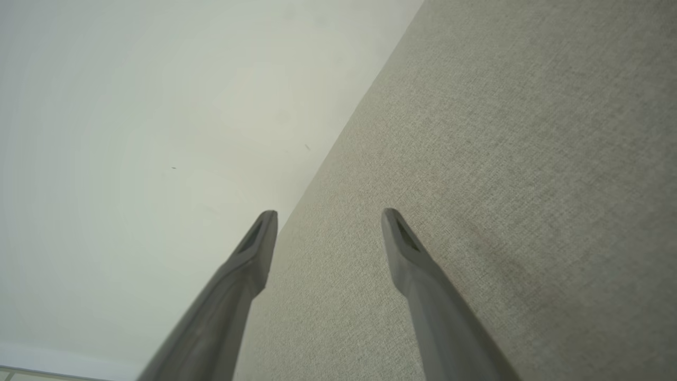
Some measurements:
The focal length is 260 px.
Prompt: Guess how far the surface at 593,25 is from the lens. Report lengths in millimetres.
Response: Approx. 135 mm.

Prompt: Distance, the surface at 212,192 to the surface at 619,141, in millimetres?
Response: Approx. 709 mm.

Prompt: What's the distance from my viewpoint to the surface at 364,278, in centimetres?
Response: Approx. 22.3 cm.

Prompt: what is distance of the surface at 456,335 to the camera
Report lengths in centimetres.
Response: Approx. 6.0 cm.

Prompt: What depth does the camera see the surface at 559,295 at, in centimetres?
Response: Approx. 11.4 cm.

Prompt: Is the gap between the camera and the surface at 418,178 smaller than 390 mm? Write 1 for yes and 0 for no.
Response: 1

